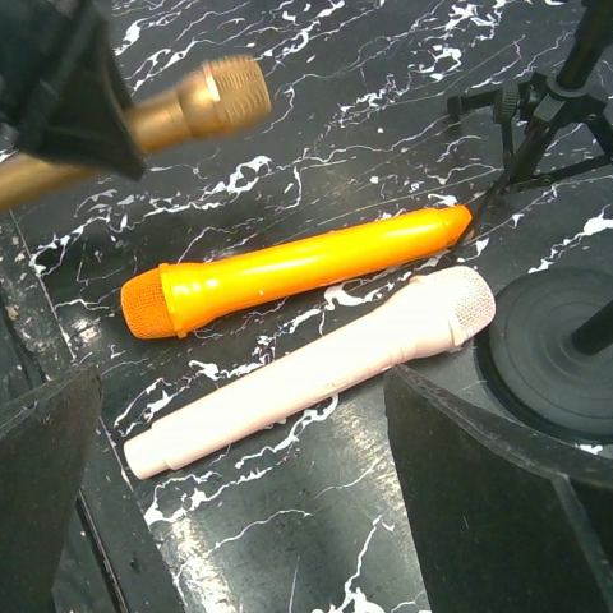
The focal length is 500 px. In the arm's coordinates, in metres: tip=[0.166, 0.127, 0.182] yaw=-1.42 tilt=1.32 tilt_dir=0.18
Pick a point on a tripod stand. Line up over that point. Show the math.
Tripod stand: pixel (566, 348)
Going straight down, the gripper lands at: (281, 468)
Gap right in the image ≈ 0.170 m
Gap up in the image ≈ 0.061 m
Image right, in the arm's axes = (cos(yaw), sin(yaw)) = (cos(-1.42), sin(-1.42)) = (0.150, -0.989)
Image up, in the arm's axes = (-sin(yaw), cos(yaw)) = (0.989, 0.150)
Move = gap right * image right + gap up * image up = 0.170 * (0.150, -0.989) + 0.061 * (0.989, 0.150) = (0.086, -0.159) m
New position = tip + move = (0.166, 0.127) + (0.086, -0.159) = (0.252, -0.032) m
Distance to move = sqrt(0.086^2 + (-0.159)^2) = 0.181 m
Lined up to begin with (within 0.02 m)? 0.181 >= 0.02, so no
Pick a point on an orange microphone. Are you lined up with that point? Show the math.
Orange microphone: pixel (174, 299)
Going straight down, the gripper lands at: (281, 468)
Gap right in the image ≈ -0.059 m
Gap up in the image ≈ 0.095 m
Image right, in the arm's axes = (cos(yaw), sin(yaw)) = (cos(-1.42), sin(-1.42)) = (0.150, -0.989)
Image up, in the arm's axes = (-sin(yaw), cos(yaw)) = (0.989, 0.150)
Move = gap right * image right + gap up * image up = -0.059 * (0.150, -0.989) + 0.095 * (0.989, 0.150) = (0.085, 0.073) m
New position = tip + move = (0.166, 0.127) + (0.085, 0.073) = (0.251, 0.200) m
Distance to move = sqrt(0.085^2 + 0.073^2) = 0.112 m
Lined up (within 0.02 m)? 0.112 >= 0.02, so no
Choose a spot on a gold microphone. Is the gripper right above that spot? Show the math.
Gold microphone: pixel (220, 98)
Going straight down, the gripper lands at: (281, 468)
Gap right in the image ≈ -0.022 m
Gap up in the image ≈ 0.195 m
Image right, in the arm's axes = (cos(yaw), sin(yaw)) = (cos(-1.42), sin(-1.42)) = (0.150, -0.989)
Image up, in the arm's axes = (-sin(yaw), cos(yaw)) = (0.989, 0.150)
Move = gap right * image right + gap up * image up = -0.022 * (0.150, -0.989) + 0.195 * (0.989, 0.150) = (0.190, 0.051) m
New position = tip + move = (0.166, 0.127) + (0.190, 0.051) = (0.356, 0.178) m
Distance to move = sqrt(0.190^2 + 0.051^2) = 0.197 m
Lined up (within 0.02 m)? 0.197 >= 0.02, so no
